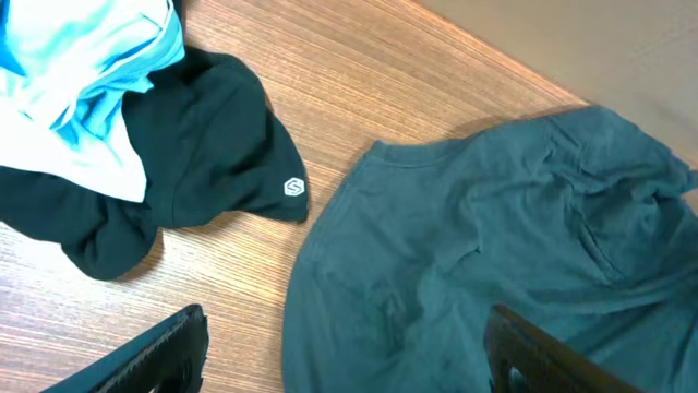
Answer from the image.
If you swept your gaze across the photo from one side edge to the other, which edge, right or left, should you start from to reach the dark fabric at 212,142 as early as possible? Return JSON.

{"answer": "left"}

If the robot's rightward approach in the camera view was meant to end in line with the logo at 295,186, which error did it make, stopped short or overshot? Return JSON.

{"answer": "overshot"}

